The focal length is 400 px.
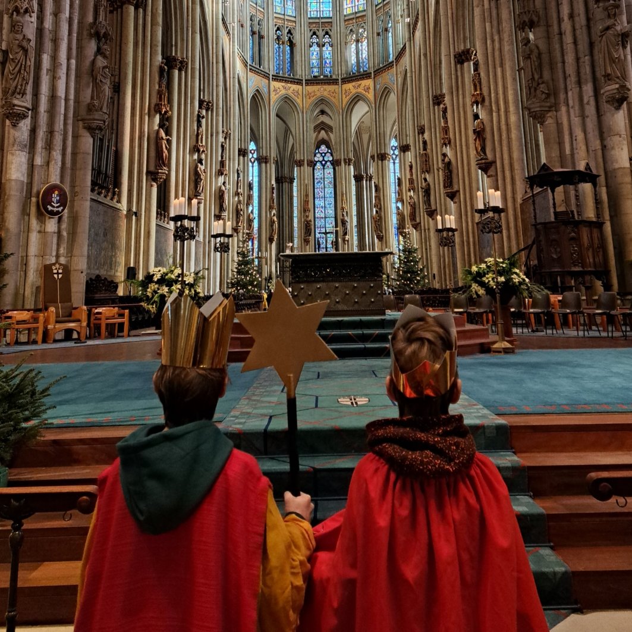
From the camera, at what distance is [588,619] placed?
148cm

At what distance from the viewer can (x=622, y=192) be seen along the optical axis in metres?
8.44

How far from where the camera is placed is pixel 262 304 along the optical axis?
502 inches

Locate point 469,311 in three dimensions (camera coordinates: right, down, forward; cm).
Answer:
(318, -10, 838)

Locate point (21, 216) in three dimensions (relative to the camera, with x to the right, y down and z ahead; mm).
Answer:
(-5985, -2015, 8203)

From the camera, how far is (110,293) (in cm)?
1038

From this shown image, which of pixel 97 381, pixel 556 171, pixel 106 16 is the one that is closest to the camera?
pixel 97 381

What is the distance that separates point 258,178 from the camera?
84.1ft

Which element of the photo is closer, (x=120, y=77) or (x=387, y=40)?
(x=120, y=77)

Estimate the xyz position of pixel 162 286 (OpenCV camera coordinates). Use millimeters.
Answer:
(-2591, -500, 6801)

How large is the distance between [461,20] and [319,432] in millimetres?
17798

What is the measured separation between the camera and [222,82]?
19016 millimetres

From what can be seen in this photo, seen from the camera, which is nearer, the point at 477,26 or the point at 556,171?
the point at 556,171

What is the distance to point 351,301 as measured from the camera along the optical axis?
6.48m

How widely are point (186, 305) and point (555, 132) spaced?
11195mm

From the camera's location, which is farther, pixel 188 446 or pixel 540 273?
pixel 540 273

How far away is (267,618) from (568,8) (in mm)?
12414

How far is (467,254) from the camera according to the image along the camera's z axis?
14.3 metres

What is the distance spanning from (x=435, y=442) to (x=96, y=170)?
1225 cm

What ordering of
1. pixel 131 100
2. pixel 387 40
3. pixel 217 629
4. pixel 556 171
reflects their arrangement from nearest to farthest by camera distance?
pixel 217 629 < pixel 556 171 < pixel 131 100 < pixel 387 40

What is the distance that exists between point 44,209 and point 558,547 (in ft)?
33.1

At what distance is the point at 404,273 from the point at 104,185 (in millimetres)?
10064

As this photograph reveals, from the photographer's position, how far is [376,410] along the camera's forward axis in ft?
8.35
